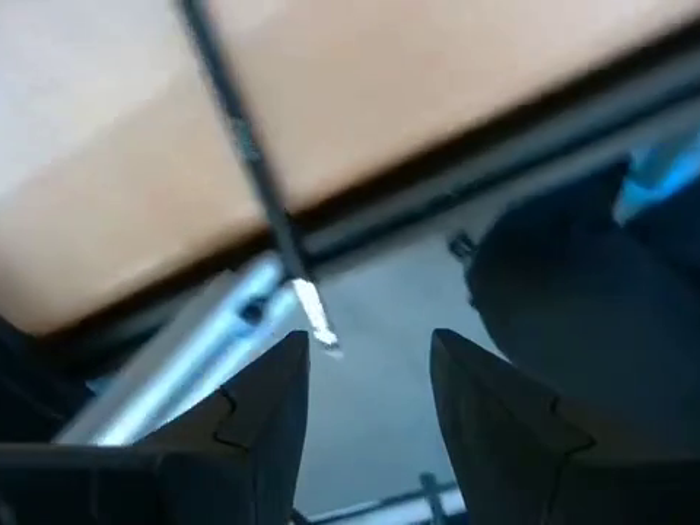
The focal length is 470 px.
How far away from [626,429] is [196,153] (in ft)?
0.40

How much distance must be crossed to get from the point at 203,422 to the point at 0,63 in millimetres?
118

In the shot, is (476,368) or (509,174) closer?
(476,368)

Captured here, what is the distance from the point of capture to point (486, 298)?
17.8 centimetres

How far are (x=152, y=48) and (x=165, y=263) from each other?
70 millimetres

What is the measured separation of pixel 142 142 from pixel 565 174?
4.83 inches

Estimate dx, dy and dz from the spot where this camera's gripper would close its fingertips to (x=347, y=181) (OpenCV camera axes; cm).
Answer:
(-0.2, -4.5, 3.5)

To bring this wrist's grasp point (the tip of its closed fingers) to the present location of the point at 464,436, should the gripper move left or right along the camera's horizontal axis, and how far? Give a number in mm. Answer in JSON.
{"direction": "right", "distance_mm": 19}

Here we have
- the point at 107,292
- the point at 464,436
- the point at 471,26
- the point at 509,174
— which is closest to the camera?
the point at 464,436

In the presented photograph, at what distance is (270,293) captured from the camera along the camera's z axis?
0.16 metres

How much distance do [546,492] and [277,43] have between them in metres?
0.11

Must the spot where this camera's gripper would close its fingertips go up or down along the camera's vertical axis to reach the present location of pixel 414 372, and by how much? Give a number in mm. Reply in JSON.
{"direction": "down", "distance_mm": 26}

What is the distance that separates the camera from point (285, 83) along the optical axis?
0.13 meters

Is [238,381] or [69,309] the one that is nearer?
[238,381]

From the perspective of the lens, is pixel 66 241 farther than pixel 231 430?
Yes

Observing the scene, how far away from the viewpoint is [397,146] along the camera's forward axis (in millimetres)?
138

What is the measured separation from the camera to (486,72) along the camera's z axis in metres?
0.13

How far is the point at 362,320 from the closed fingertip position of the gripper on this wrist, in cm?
6.9

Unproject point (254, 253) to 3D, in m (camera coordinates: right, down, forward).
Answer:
(-0.032, -0.003, 0.157)

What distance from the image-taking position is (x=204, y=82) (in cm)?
12.5

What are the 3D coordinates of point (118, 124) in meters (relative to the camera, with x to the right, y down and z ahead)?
(-0.066, -0.039, 0.129)

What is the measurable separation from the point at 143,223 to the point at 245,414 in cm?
10.5

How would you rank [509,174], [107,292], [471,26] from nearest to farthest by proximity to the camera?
1. [471,26]
2. [509,174]
3. [107,292]

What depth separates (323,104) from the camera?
0.13 meters

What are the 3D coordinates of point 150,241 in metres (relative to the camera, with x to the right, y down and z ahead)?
(-0.066, -0.007, 0.153)

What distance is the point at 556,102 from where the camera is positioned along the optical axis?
133 mm

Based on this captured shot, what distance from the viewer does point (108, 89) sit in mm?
123
